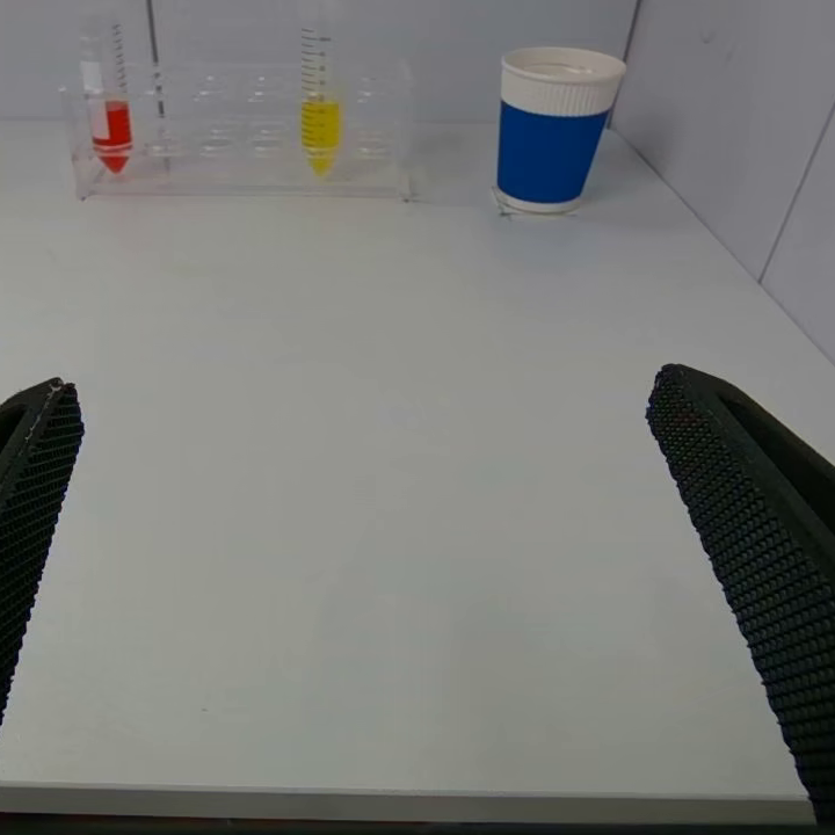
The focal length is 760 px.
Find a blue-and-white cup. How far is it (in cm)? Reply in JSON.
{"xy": [561, 79], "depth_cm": 45.5}
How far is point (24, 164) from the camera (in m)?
0.59
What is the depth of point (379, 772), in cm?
21.5
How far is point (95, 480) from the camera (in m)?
0.31
